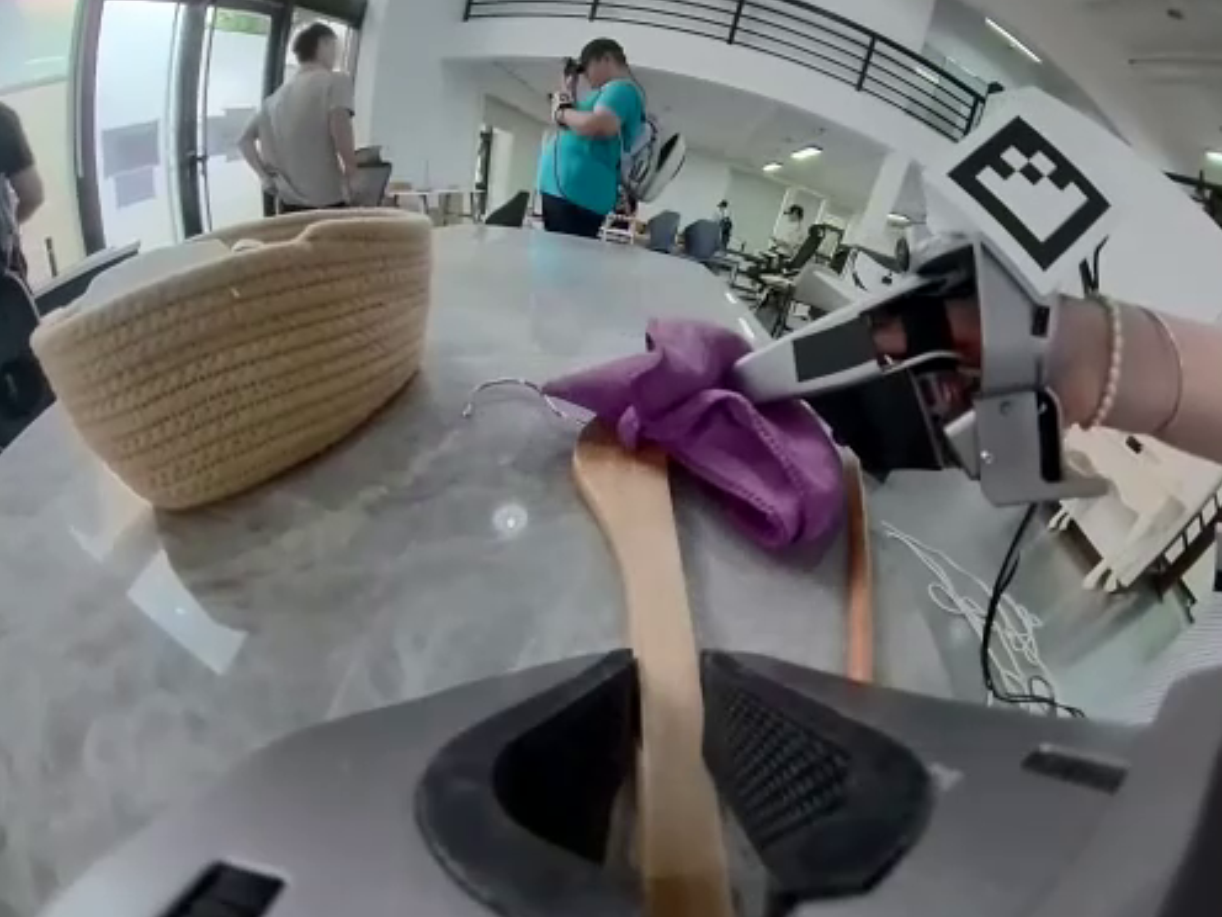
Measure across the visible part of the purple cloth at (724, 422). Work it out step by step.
Actual size ≈ 11.6 cm
Edge pixels: (633, 358), (841, 504)
Size in the image = √((841 − 633)² + (504 − 358)²) = 254 px
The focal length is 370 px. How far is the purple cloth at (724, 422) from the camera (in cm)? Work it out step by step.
Depth = focal length × actual size ÷ size in the image = 370 × 11.6 ÷ 254 = 16.9 cm
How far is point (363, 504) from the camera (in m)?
0.130
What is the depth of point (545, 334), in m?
0.300
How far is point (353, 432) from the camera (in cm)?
15.7
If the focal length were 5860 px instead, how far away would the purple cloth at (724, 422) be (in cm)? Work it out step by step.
Depth = focal length × actual size ÷ size in the image = 5860 × 11.6 ÷ 254 = 267.6 cm
